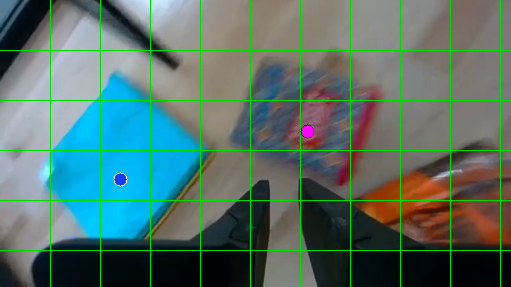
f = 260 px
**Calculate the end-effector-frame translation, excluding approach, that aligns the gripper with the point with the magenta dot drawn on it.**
2.1 centimeters right; 0.9 centimeters up

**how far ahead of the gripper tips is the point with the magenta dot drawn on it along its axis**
approx. 5.7 centimeters

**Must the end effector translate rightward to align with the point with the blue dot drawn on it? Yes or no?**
no

